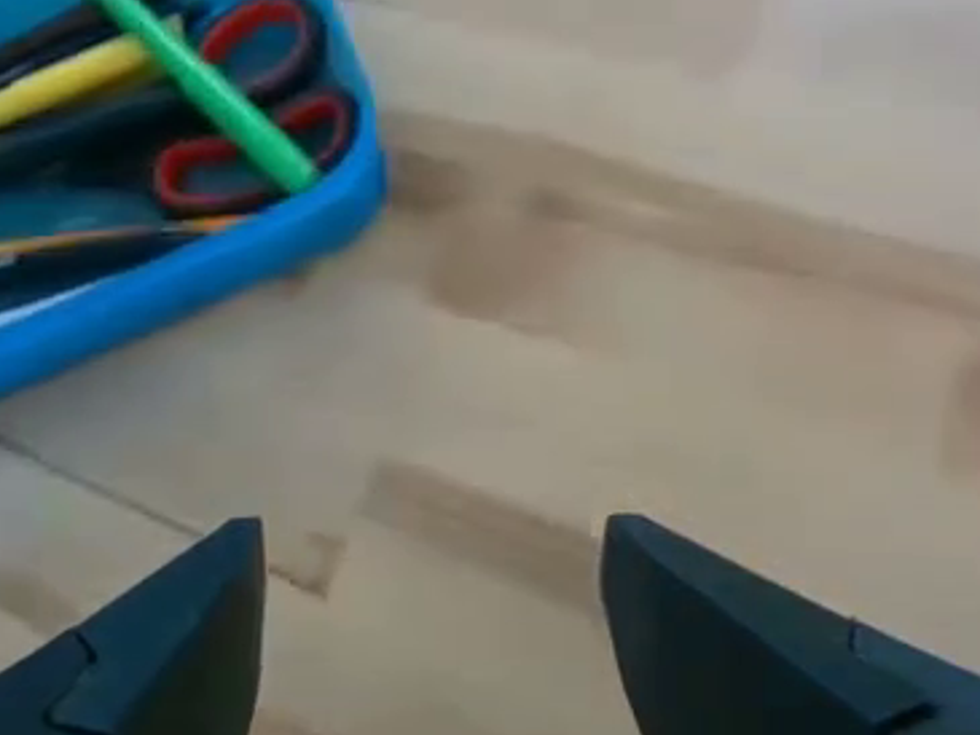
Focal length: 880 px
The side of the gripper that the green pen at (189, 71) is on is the left.
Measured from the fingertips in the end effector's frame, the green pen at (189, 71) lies 6.5 cm to the left, 6.0 cm up and 18.4 cm forward.
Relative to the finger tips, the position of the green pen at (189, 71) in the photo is higher.
